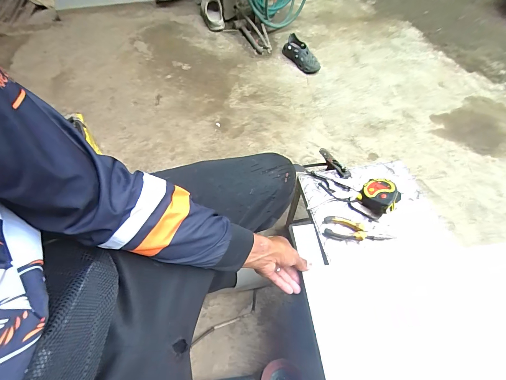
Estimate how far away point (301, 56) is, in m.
1.423
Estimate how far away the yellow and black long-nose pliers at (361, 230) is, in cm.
60.8
